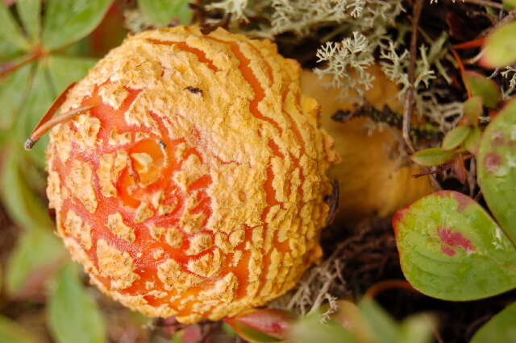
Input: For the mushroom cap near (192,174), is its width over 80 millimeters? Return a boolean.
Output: False
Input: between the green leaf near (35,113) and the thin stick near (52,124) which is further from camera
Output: The green leaf is farther.
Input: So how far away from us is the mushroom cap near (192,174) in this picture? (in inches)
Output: 5.9 inches from the camera.
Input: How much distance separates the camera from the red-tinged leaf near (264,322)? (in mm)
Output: About 170 millimeters.
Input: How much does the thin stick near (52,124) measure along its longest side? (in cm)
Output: close to 1.6 centimeters
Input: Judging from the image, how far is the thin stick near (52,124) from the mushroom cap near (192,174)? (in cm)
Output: Roughly 3.2 centimeters in a straight line.
